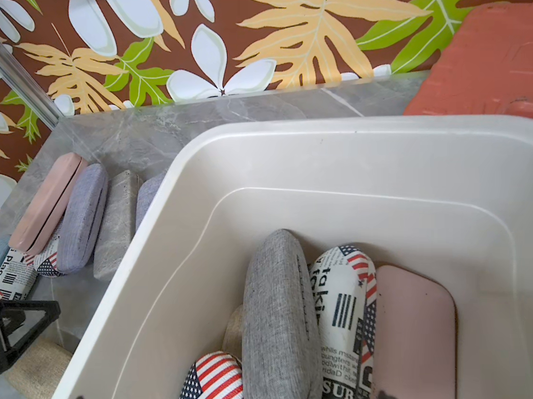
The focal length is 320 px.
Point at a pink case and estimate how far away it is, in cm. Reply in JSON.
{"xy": [411, 348], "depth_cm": 23.9}
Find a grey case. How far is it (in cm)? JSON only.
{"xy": [279, 334], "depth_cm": 21.0}
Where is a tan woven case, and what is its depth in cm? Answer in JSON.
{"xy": [40, 368], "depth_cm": 38.4}
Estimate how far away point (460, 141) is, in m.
0.169
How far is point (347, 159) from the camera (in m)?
0.209
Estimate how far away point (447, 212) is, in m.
0.206
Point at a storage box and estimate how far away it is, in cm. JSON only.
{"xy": [358, 125], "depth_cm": 19.2}
